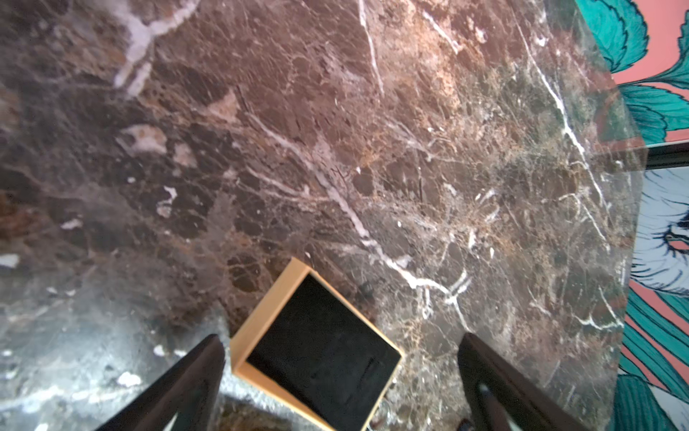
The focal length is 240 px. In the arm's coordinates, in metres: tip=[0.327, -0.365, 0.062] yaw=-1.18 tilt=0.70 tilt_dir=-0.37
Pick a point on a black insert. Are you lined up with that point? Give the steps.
Black insert: pixel (321, 353)
Where the gripper would land if lowered vertically: (315, 324)
Error right in the image ≈ 0.002 m
Error up in the image ≈ -0.014 m
Image right, in the arm's axes = (cos(yaw), sin(yaw)) = (cos(-1.18), sin(-1.18)) = (0.381, -0.925)
Image up, in the arm's axes = (-sin(yaw), cos(yaw)) = (0.925, 0.381)
Move = error right × image right + error up × image up = 0.002 × (0.381, -0.925) + (-0.014) × (0.925, 0.381) = (-0.012, -0.007) m
New position = tip + move = (0.327, -0.365) + (-0.012, -0.007) = (0.315, -0.372) m
Distance to move = √((-0.012)² + (-0.007)²) = 0.014 m
Lined up (within 0.02 m)? 0.014 < 0.02, so yes
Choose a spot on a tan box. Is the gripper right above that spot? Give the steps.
Tan box: pixel (300, 313)
Where the gripper would land if lowered vertically: (315, 324)
Error right in the image ≈ -0.008 m
Error up in the image ≈ 0.005 m
Image right, in the arm's axes = (cos(yaw), sin(yaw)) = (cos(-1.18), sin(-1.18)) = (0.381, -0.925)
Image up, in the arm's axes = (-sin(yaw), cos(yaw)) = (0.925, 0.381)
Move = error right × image right + error up × image up = -0.008 × (0.381, -0.925) + 0.005 × (0.925, 0.381) = (0.002, 0.009) m
New position = tip + move = (0.327, -0.365) + (0.002, 0.009) = (0.329, -0.356) m
Distance to move = √(0.002² + 0.009²) = 0.009 m
Lined up (within 0.02 m)? 0.009 < 0.02, so yes
